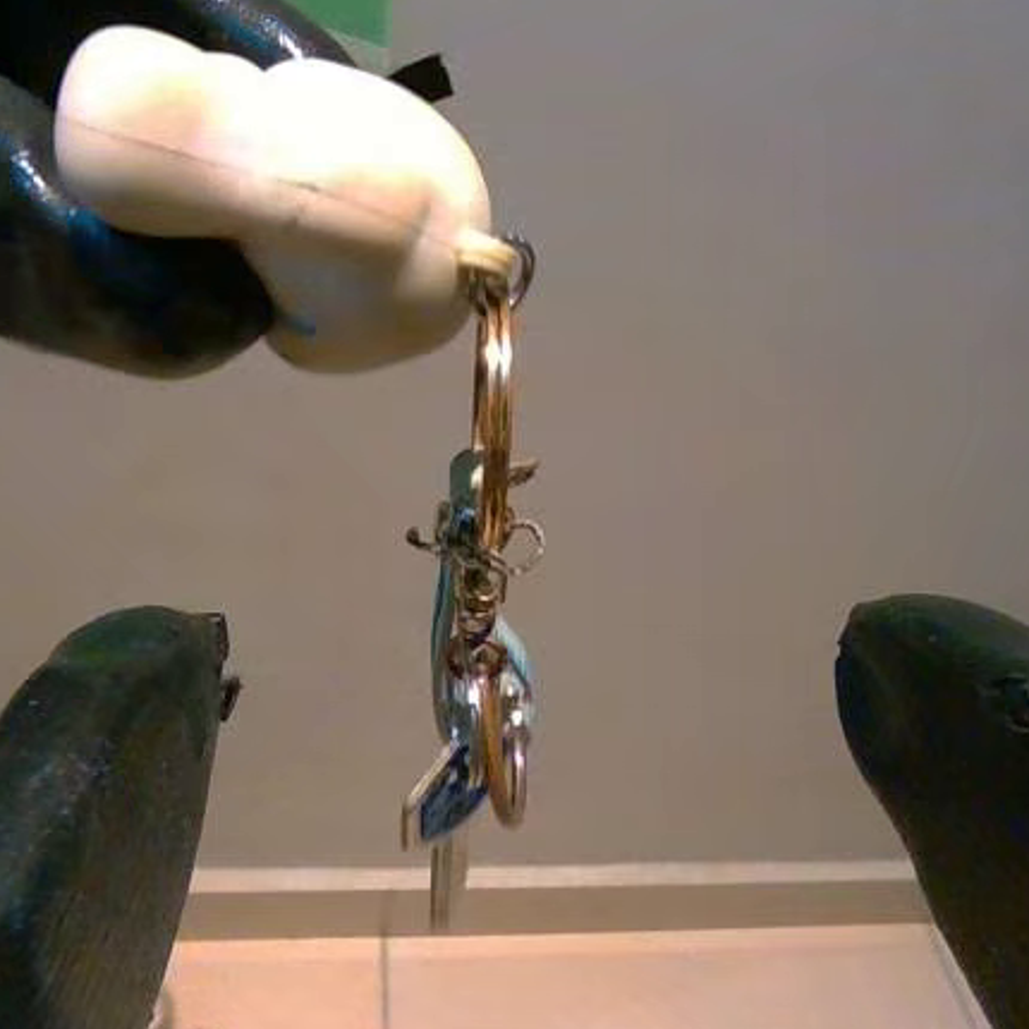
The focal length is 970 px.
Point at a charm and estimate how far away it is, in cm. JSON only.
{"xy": [281, 187], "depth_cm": 7.8}
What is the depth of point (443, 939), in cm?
86.0
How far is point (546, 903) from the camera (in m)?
0.838
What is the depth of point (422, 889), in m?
0.821
